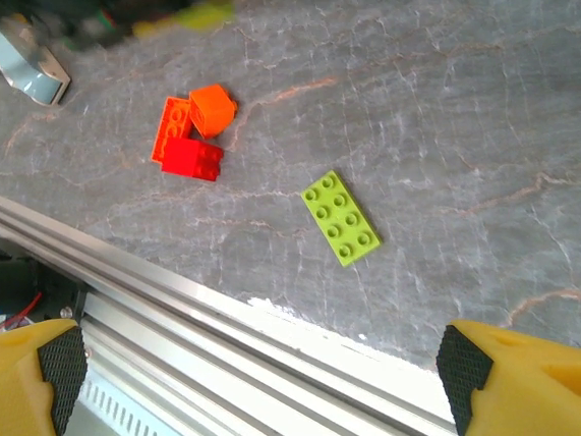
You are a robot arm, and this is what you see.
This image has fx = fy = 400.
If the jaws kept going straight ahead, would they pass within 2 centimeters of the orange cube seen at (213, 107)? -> No.
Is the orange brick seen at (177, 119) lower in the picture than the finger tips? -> No.
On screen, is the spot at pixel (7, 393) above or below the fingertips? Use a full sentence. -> The spot at pixel (7, 393) appears below the fingertips in the picture.
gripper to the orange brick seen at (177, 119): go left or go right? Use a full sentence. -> To bring the tool in line with the orange brick seen at (177, 119), nudge it left.
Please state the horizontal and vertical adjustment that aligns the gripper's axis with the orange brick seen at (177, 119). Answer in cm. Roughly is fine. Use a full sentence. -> In gripper coordinates, pointing the fingers straight at the orange brick seen at (177, 119) calls for a shift of 8 centimeters to the left and 4 centimeters down.
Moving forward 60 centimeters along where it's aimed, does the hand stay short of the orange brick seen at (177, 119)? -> No.
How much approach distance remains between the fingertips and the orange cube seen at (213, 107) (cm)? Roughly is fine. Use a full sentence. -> Moving straight along its axis, the tool tip reaches the level of the orange cube seen at (213, 107) after 27 centimeters.
